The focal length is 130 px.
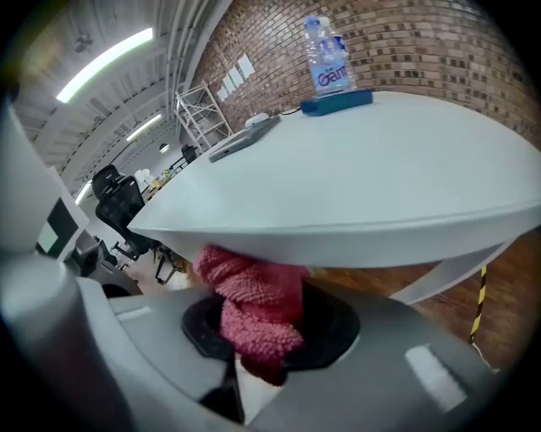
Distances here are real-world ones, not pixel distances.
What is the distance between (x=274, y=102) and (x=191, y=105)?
1679mm

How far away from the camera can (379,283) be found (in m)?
0.50

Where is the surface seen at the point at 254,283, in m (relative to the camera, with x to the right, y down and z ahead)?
(-0.011, 0.039, 0.066)

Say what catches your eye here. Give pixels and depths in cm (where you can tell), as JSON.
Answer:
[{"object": "bottle", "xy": [325, 51]}, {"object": "white table", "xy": [379, 170]}, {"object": "cloth", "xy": [254, 308], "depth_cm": 5.9}]

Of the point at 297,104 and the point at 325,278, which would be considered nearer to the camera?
the point at 325,278

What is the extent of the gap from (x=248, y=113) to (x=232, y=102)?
42.0 centimetres

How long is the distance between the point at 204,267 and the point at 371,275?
811 millimetres

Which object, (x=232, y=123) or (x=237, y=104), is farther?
(x=232, y=123)

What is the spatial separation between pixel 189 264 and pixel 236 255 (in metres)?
1.53

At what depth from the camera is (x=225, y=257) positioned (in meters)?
0.08

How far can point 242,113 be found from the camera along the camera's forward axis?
1800 millimetres

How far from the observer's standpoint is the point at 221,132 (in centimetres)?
266.8

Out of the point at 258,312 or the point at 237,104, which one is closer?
the point at 258,312

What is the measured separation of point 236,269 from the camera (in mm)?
71

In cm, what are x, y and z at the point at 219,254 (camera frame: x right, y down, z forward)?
(-3.4, 2.6, 7.5)

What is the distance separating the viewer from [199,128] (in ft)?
7.05

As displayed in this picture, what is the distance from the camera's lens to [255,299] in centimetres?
6.1

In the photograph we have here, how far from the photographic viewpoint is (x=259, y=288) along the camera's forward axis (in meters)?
0.06
